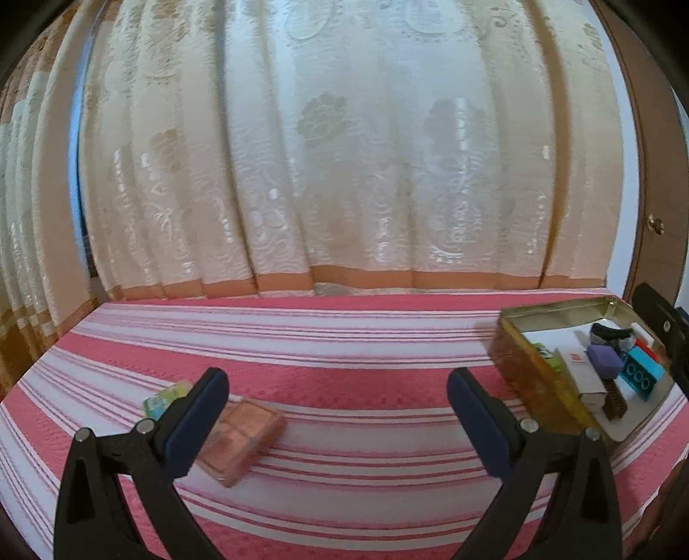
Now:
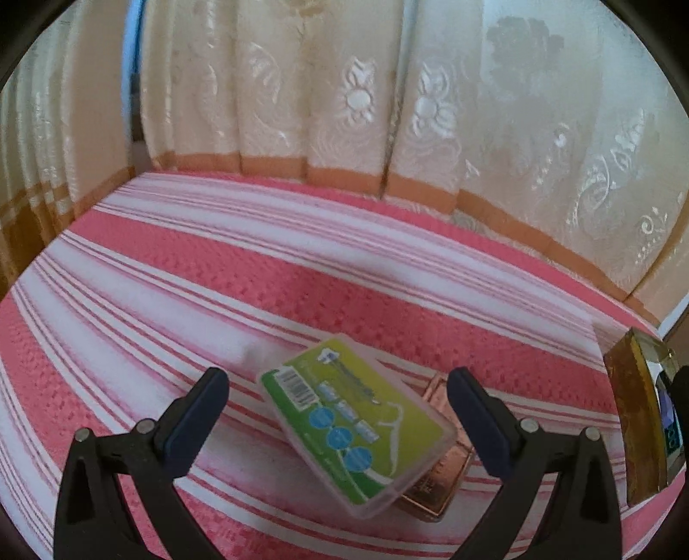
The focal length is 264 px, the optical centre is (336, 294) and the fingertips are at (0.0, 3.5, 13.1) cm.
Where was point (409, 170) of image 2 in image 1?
[265, 268]
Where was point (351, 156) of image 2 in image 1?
[226, 270]
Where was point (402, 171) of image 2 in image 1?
[261, 270]
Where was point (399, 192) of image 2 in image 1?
[267, 287]
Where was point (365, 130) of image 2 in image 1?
[228, 248]
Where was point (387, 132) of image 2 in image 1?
[243, 244]
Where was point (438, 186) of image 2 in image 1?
[290, 272]
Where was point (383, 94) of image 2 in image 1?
[229, 218]
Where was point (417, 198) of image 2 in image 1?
[281, 287]
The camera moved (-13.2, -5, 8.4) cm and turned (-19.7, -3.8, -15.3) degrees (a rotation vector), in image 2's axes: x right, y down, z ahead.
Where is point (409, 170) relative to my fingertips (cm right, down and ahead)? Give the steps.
Same point in image 1: (265, 268)
Lens distortion: too large to triangulate
Depth by eye ~ 26.6 cm
Right of the camera ~ 8.2 cm
Down from the camera ~ -14.0 cm
From the fingertips = (right, down, depth) - fingertips = (8.2, -14.0, 26.6) - (0.0, 3.5, 13.1) = (8.2, -17.5, 13.5) cm
Would closing now pinch that exact spot? no
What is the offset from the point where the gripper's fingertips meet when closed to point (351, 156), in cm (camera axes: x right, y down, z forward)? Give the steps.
Same point in image 1: (226, 270)
Lens distortion: too large to triangulate
Depth by eye ~ 27.2 cm
Right of the camera ~ 1.6 cm
Down from the camera ~ -15.8 cm
From the fingertips = (right, down, depth) - fingertips = (1.6, -15.8, 27.2) - (0.0, 3.5, 13.1) = (1.6, -19.3, 14.1) cm
Would closing now pinch that exact spot? no
